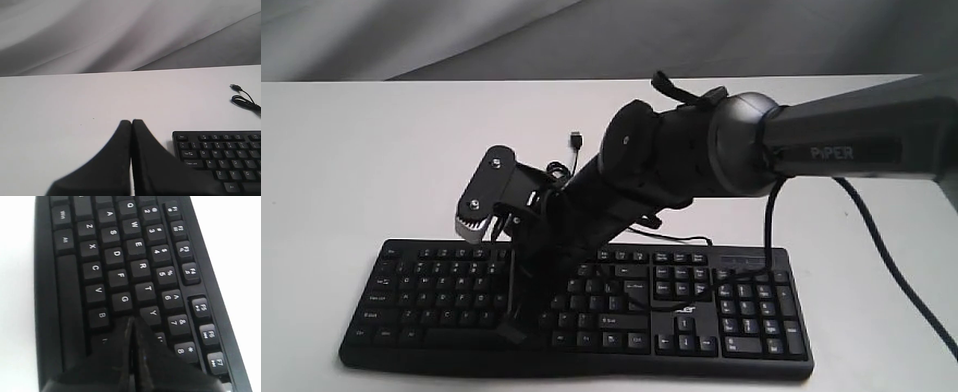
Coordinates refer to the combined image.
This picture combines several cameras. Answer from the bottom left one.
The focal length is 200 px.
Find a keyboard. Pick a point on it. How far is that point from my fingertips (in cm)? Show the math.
Where the fingertips would meet: pixel (132, 342), depth ≈ 12.0 cm
Keyboard: pixel (118, 257), depth ≈ 16.2 cm
Ahead = object depth − fingertip depth = 16.2 − 12.0 = 4.2 cm
Right of the fingertips ≈ -1.1 cm
Down from the fingertips ≈ -5.7 cm
Distance = √(ahead² + right² + down²) = √(4.2² + (-1.1)² + (-5.7)²) = 7.2 cm
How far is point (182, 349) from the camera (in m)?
0.141
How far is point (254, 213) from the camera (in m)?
0.193
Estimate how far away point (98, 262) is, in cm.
16.1
